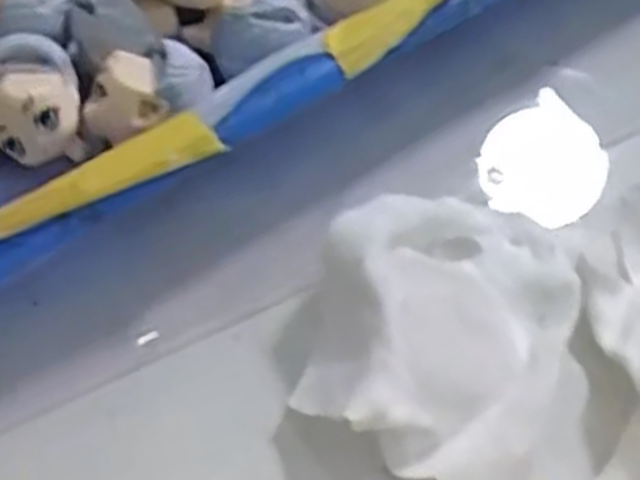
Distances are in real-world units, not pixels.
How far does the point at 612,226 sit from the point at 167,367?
10.1cm

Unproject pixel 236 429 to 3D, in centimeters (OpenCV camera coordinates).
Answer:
(-1.6, 3.7, 19.2)

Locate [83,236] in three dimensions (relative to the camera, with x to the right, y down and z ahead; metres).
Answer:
(-0.045, -0.001, 0.186)

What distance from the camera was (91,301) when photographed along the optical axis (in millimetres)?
194

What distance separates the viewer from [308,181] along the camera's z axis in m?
0.225

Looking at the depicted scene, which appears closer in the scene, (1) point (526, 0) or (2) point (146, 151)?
(2) point (146, 151)

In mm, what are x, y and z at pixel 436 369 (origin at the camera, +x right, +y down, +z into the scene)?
(22, 25, 193)

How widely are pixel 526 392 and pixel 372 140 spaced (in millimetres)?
70

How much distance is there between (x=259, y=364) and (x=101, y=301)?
0.114ft

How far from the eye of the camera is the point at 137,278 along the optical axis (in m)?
0.200

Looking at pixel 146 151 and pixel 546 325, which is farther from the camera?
pixel 546 325

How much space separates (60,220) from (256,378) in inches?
2.03

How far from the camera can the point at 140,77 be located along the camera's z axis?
20.8 centimetres

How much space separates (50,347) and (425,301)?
7.5cm

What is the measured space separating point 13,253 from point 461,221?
9.4 centimetres

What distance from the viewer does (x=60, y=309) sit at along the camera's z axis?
189mm

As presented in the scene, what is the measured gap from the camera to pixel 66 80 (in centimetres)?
21.1

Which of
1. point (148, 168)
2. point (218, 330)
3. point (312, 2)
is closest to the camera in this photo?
point (148, 168)

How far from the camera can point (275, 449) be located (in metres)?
0.192

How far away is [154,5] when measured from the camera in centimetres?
22.4

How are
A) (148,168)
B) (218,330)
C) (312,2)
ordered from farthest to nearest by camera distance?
(312,2) → (218,330) → (148,168)

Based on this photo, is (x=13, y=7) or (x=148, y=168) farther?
(x=13, y=7)

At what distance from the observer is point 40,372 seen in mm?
193
